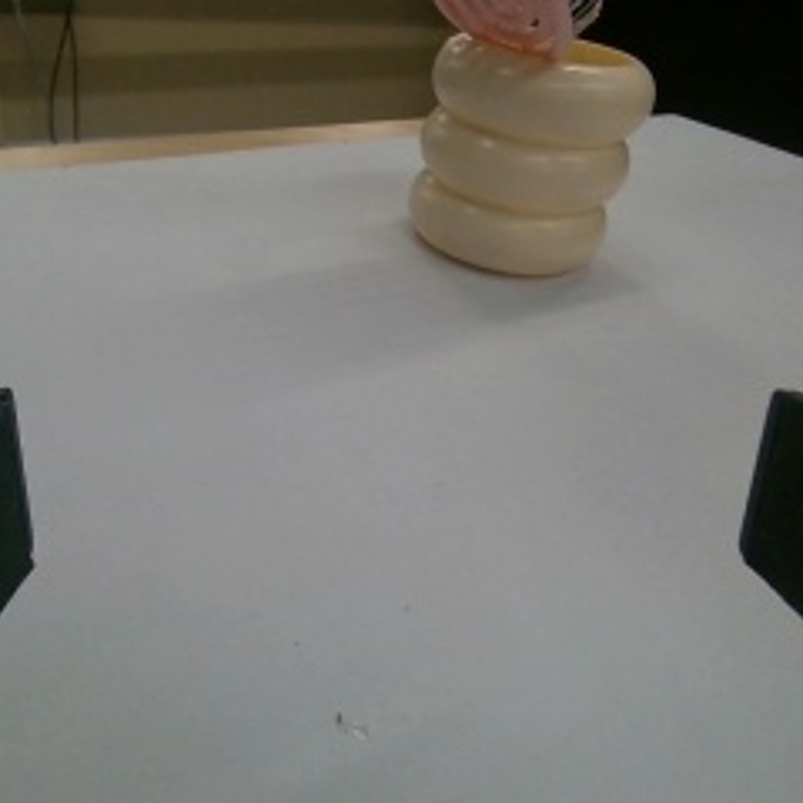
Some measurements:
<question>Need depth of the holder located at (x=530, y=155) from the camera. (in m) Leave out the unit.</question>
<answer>0.328</answer>
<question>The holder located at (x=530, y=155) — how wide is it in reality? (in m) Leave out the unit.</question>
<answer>0.099</answer>
